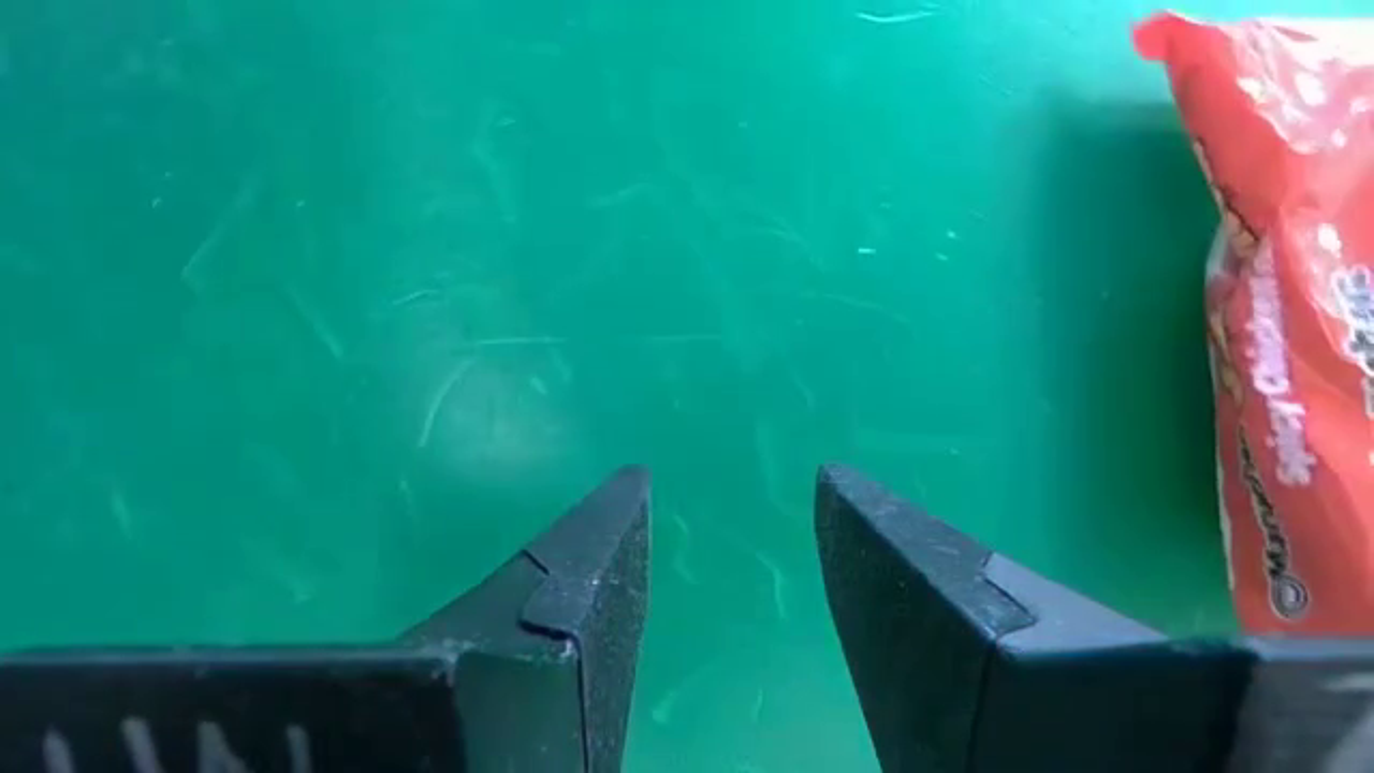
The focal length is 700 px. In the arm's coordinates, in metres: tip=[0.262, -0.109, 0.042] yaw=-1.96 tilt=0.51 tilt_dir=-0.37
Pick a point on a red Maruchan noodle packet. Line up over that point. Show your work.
Red Maruchan noodle packet: pixel (1272, 78)
Going straight down, the gripper lands at: (732, 500)
Offset right in the image ≈ 0.101 m
Offset up in the image ≈ 0.079 m
Image right, in the arm's axes = (cos(yaw), sin(yaw)) = (cos(-1.96), sin(-1.96)) = (-0.379, -0.925)
Image up, in the arm's axes = (-sin(yaw), cos(yaw)) = (0.925, -0.379)
Move = offset right × image right + offset up × image up = 0.101 × (-0.379, -0.925) + 0.079 × (0.925, -0.379) = (0.035, -0.123) m
Goal = tip + move = (0.262, -0.109) + (0.035, -0.123) = (0.297, -0.232) m
Length of the move = √(0.035² + (-0.123)²) = 0.128 m
Lined up already (within 0.02 m)? 0.128 ≥ 0.02, so no
